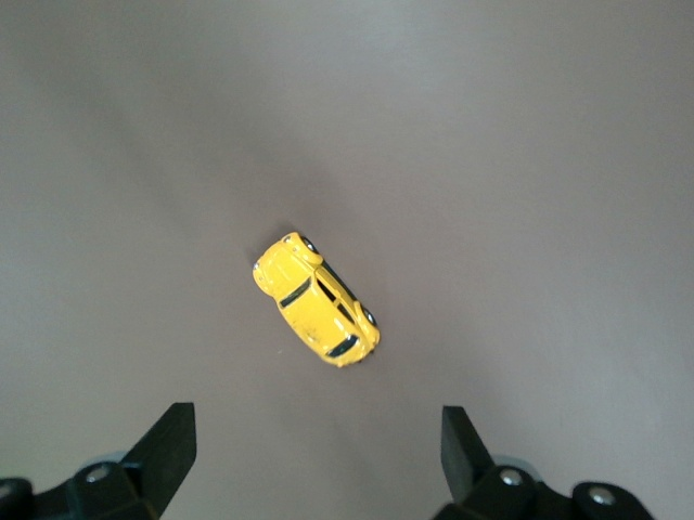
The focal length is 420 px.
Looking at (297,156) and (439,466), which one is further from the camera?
(439,466)

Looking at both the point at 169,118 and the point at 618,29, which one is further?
the point at 169,118

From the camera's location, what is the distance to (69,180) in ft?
1.08

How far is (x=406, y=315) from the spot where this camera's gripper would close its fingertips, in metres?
0.16

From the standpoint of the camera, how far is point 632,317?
0.949ft

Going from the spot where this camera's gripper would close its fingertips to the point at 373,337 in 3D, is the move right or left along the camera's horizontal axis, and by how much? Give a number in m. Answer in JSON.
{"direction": "right", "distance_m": 0.028}

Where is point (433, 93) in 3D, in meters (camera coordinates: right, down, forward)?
(0.056, -0.114, 0.282)

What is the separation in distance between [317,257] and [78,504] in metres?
0.22

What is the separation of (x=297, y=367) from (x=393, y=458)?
0.11 meters

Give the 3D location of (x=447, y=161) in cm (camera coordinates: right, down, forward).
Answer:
(6.7, -6.9, 28.9)

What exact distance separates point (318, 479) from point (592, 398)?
0.731 ft

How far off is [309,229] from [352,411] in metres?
0.15

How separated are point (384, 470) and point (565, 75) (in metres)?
0.32

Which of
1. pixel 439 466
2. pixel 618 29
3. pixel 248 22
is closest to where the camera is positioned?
pixel 618 29

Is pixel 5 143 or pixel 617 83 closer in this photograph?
pixel 617 83

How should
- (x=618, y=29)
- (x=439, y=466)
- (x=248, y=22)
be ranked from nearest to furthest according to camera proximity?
(x=618, y=29), (x=248, y=22), (x=439, y=466)

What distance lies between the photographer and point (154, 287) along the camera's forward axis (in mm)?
337

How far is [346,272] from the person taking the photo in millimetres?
313

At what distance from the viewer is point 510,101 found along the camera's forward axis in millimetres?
276

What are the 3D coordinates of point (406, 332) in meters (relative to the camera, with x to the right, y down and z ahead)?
(0.042, 0.053, 0.314)

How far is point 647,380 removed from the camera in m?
0.29

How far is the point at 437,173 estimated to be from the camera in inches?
11.46

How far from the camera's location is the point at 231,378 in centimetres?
34.2

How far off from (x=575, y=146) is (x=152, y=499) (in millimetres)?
296

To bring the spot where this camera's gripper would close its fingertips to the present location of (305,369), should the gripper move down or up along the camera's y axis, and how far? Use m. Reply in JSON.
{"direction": "down", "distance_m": 0.026}

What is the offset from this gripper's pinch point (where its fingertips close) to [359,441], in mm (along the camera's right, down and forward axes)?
(19, 84, 171)

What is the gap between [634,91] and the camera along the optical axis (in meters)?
0.27
